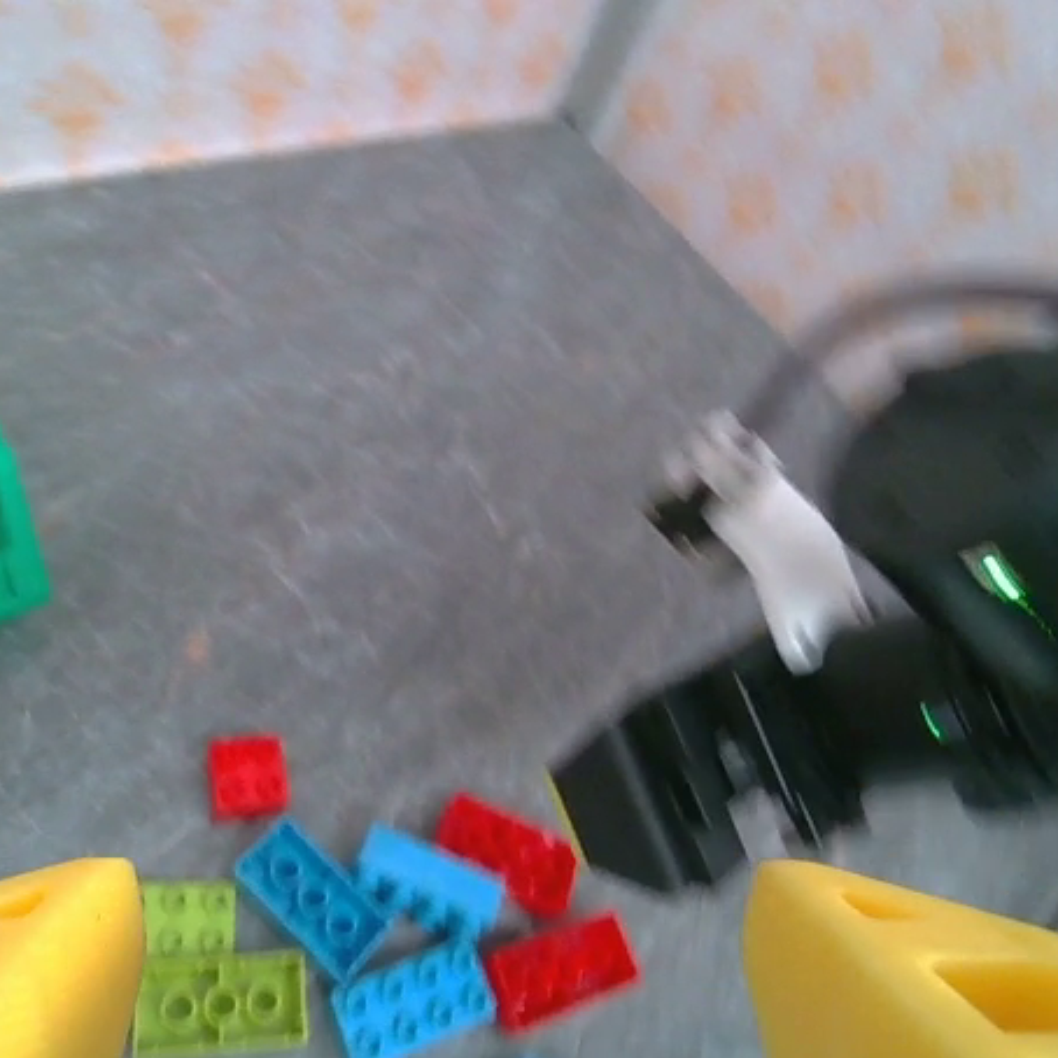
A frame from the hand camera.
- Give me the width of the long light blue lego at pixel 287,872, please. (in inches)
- Approx. 1.3 in
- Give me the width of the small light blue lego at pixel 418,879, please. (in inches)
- Approx. 1.2 in
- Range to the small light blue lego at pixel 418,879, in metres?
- Approx. 0.386 m
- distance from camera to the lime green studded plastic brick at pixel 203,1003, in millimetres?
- Approx. 353 mm
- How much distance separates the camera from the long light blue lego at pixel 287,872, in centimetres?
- Approx. 38.7 cm
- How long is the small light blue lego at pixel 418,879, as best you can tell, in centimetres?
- Approx. 6.5 cm
